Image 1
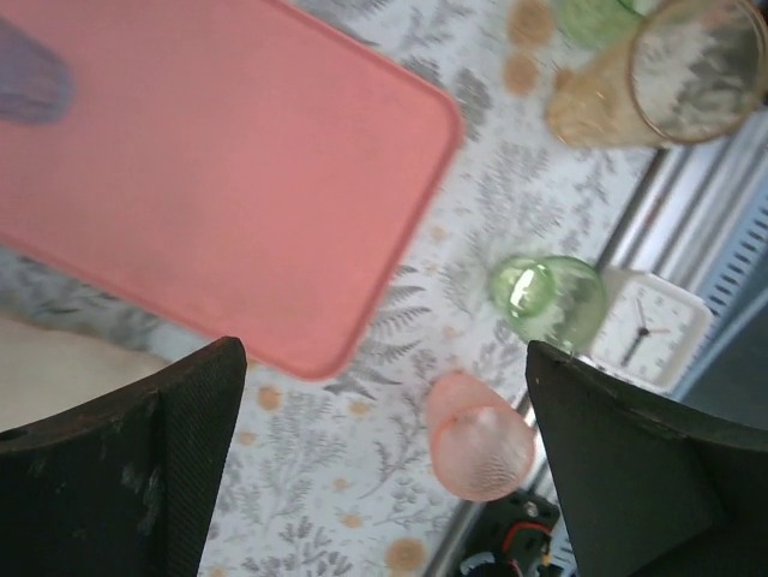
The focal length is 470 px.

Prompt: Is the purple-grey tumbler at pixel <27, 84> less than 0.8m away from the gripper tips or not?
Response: yes

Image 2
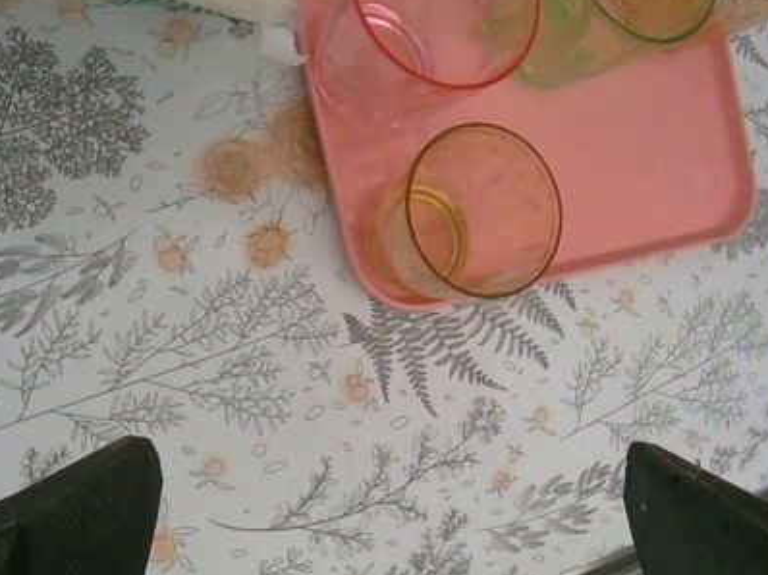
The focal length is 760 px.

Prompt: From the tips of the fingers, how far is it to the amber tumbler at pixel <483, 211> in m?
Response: 0.259m

